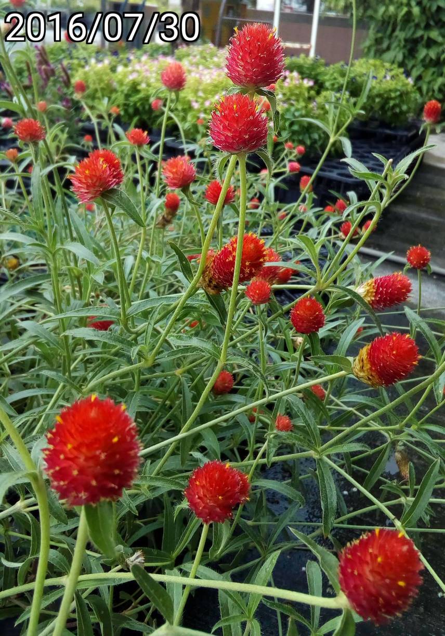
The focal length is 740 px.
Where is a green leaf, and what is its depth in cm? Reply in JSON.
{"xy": [327, 496], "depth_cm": 34.6}
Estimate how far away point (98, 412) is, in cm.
23.4
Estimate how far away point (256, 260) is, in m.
0.340
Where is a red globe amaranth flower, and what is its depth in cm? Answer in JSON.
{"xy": [91, 452], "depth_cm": 23.1}
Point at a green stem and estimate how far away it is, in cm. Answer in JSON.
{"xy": [118, 266], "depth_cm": 35.2}
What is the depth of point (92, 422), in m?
0.232
